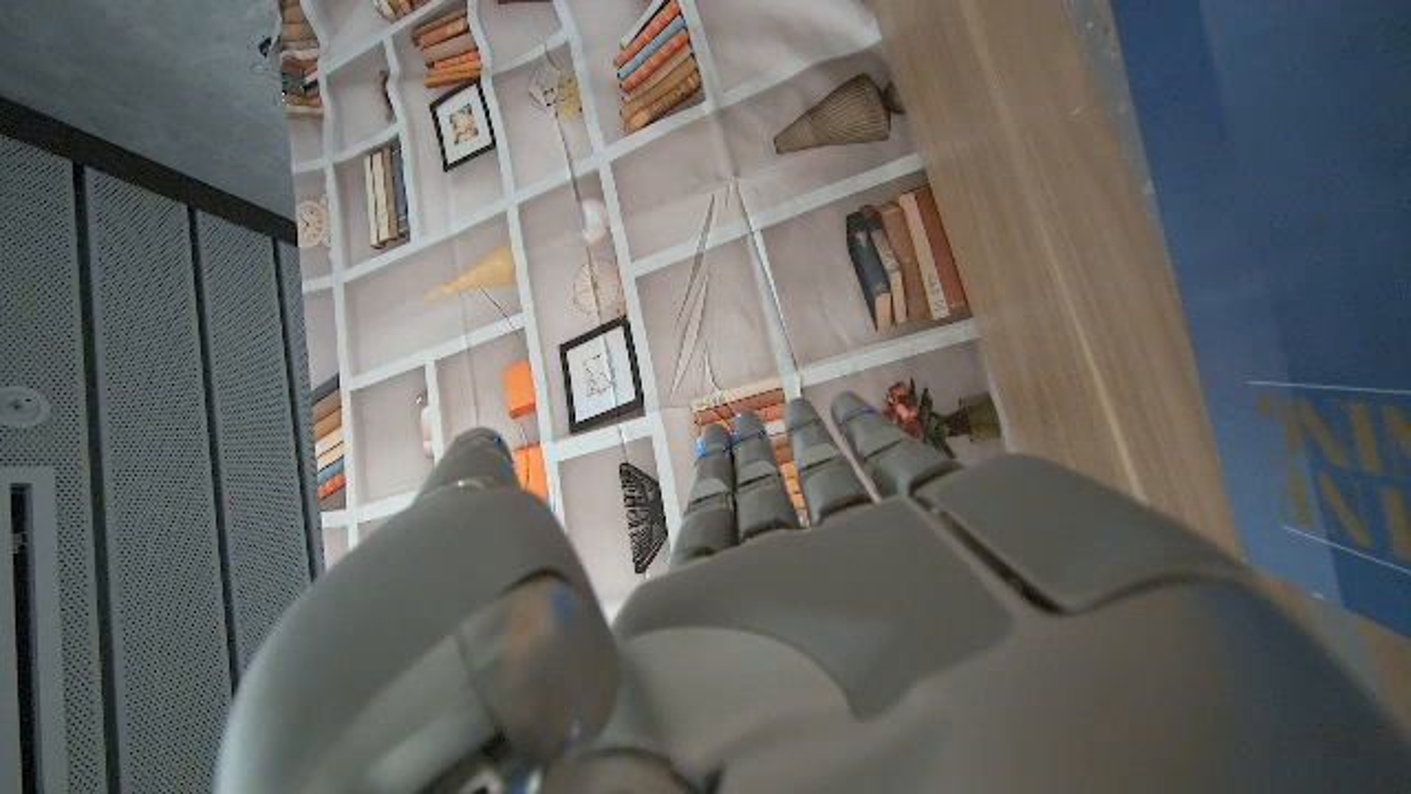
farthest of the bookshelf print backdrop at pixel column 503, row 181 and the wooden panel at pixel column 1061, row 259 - the bookshelf print backdrop
